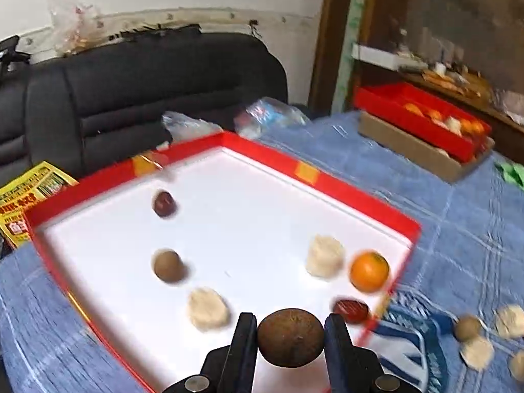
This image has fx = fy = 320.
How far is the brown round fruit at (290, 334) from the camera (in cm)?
11.9
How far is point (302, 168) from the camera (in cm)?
34.1
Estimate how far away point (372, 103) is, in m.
0.512
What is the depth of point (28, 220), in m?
0.199
